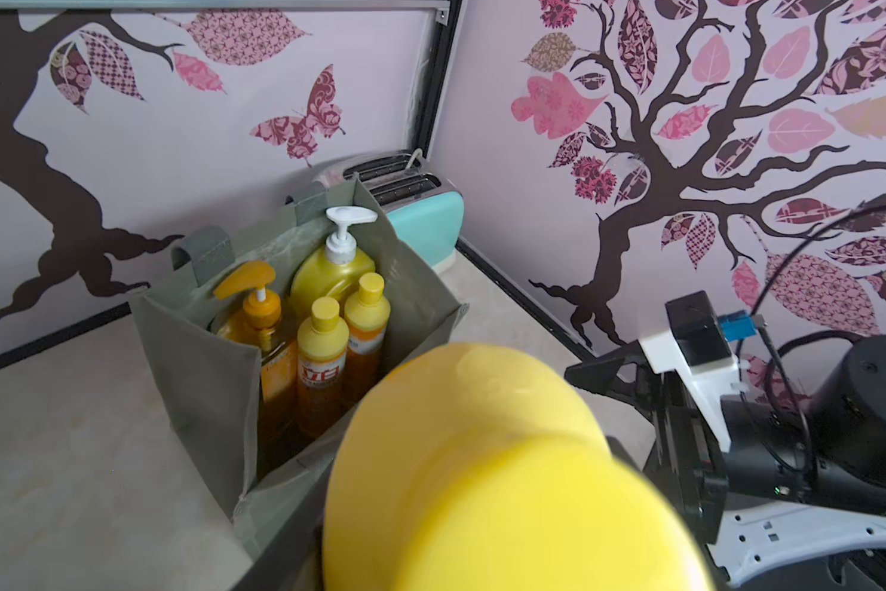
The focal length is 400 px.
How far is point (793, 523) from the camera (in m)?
0.394
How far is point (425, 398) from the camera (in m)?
0.069
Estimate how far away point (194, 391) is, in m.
0.371
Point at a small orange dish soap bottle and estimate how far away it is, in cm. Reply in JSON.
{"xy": [322, 337], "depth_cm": 42.9}
